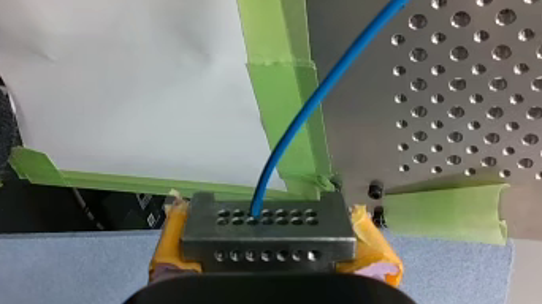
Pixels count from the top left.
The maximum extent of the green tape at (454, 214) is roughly 7.4 cm.
